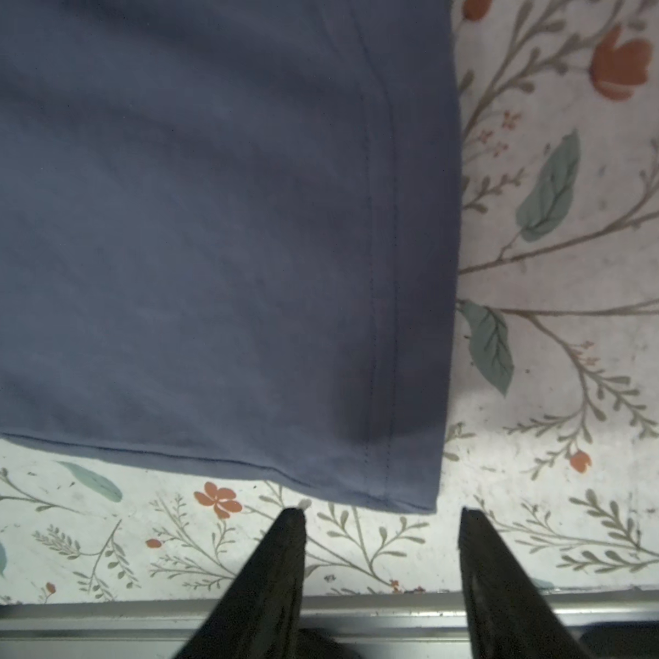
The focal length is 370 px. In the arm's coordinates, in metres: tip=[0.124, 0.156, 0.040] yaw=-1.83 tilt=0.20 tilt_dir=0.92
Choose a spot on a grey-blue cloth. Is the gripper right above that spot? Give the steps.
Grey-blue cloth: at (161, 186)
Spot straight below the gripper: (400, 451)
Error right in the image ~ -0.062 m
Error up in the image ~ 0.078 m
Image right, in the arm's axes = (cos(yaw), sin(yaw)) = (cos(-1.83), sin(-1.83)) = (-0.256, -0.967)
Image up, in the arm's axes = (-sin(yaw), cos(yaw)) = (0.967, -0.256)
Move = error right * image right + error up * image up = -0.062 * (-0.256, -0.967) + 0.078 * (0.967, -0.256) = (0.091, 0.040) m
Goal = tip + move = (0.124, 0.156) + (0.091, 0.040) = (0.215, 0.196) m
Length of the move = sqrt(0.091**2 + 0.040**2) = 0.099 m
Lined up (within 0.02 m)? 0.099 >= 0.02, so no
